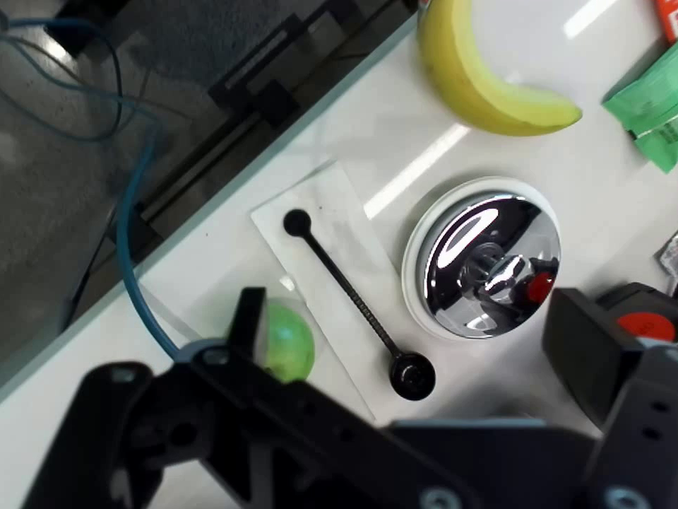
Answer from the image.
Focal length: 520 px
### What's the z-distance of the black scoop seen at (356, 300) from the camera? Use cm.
42.3 centimetres

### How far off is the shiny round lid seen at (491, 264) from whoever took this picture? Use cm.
43.6 centimetres

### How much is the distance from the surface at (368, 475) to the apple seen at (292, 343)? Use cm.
29.6 centimetres

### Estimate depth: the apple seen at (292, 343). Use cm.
36.6 centimetres

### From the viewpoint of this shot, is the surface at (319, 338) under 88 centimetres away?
yep

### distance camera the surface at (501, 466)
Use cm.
8.8 centimetres

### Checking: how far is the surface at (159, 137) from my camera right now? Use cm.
114.4 centimetres

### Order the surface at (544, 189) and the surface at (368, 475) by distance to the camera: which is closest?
the surface at (368, 475)

